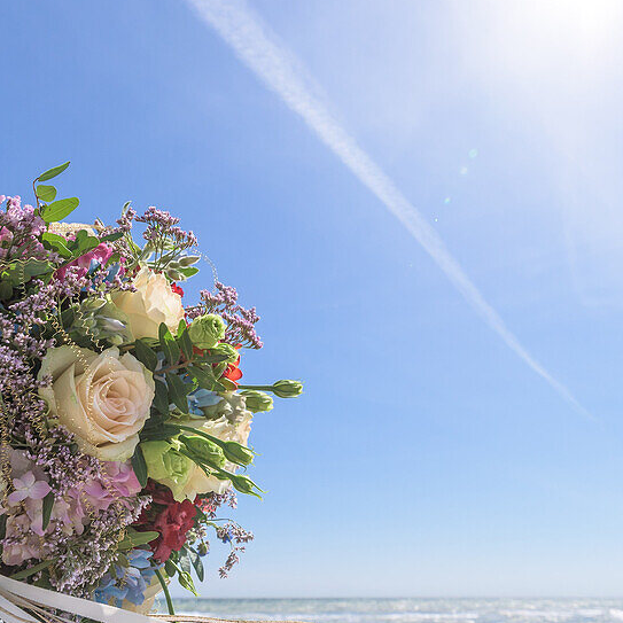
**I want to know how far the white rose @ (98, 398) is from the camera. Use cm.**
45.0

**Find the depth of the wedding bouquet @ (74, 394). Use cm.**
45.1

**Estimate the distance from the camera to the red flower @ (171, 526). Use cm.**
51.2

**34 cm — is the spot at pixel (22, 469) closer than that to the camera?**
no

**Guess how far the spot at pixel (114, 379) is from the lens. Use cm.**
45.7

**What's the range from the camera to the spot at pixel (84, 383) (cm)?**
45.2

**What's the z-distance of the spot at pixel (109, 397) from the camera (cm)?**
45.3

